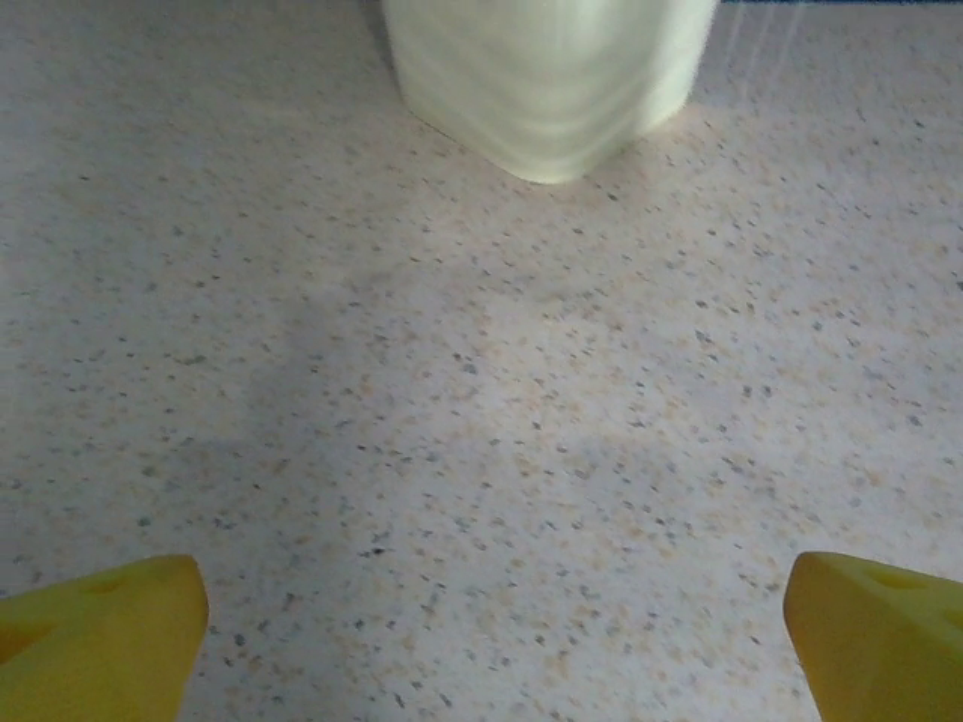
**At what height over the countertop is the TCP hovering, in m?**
Approx. 0.075 m.

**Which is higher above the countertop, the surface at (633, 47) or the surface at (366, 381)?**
The surface at (633, 47).

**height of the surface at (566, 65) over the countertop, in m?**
Approx. 0.054 m.

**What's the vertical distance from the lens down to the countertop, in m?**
Approx. 0.172 m.

